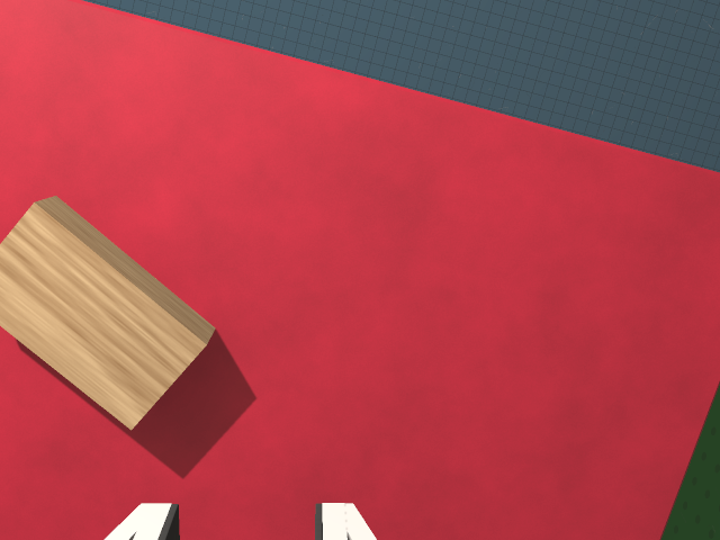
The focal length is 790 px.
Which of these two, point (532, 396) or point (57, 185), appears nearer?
point (57, 185)

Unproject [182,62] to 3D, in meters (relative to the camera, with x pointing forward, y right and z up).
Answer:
(0.417, -0.095, 0.111)

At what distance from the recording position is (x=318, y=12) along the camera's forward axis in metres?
1.10

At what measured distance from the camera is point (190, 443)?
1.506 ft

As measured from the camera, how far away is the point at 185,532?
470 mm

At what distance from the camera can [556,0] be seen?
1.11 metres

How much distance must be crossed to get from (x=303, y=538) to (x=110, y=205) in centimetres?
22.7

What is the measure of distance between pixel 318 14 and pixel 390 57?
0.12 metres

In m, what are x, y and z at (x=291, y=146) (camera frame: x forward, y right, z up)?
(0.428, -0.037, 0.067)

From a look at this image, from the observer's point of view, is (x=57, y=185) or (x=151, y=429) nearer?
(x=57, y=185)

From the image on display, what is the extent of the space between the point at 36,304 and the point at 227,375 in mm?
112

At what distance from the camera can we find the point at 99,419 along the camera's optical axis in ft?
1.49

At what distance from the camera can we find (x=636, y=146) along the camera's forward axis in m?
1.16

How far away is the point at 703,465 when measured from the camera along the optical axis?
73.6 cm

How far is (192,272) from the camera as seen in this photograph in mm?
439

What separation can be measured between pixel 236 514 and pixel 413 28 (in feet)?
2.68
